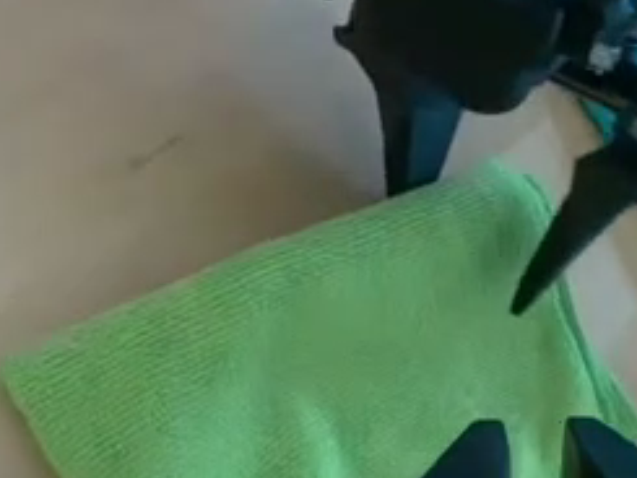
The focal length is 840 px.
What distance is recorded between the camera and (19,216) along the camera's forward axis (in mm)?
255

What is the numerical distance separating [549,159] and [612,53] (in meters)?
0.125

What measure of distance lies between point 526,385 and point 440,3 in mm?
164

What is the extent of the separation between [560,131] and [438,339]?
0.130 metres

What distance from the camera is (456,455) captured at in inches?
3.50

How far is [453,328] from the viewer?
31.5cm

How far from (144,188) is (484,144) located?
149mm

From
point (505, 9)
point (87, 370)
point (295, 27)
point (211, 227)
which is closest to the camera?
point (505, 9)

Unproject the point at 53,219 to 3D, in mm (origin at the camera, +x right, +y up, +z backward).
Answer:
(-75, 5, -259)

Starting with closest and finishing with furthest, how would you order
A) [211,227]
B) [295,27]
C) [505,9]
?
[505,9], [211,227], [295,27]

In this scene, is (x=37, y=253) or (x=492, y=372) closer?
(x=37, y=253)

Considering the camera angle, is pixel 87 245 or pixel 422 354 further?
pixel 422 354

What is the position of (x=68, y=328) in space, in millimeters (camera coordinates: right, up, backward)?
(-70, -26, -251)

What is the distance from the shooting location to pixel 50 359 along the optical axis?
0.246 meters

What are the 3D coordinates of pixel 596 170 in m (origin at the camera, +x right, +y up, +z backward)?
(0.091, 0.023, -0.270)

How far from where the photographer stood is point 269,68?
0.313 meters

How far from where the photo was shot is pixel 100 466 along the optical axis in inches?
9.53

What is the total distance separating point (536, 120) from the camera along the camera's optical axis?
375mm

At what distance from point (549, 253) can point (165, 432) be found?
0.462 ft

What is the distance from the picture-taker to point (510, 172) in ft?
1.156

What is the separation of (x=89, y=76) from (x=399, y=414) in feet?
0.488

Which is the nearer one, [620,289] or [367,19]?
[367,19]

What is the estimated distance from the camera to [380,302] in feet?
0.993
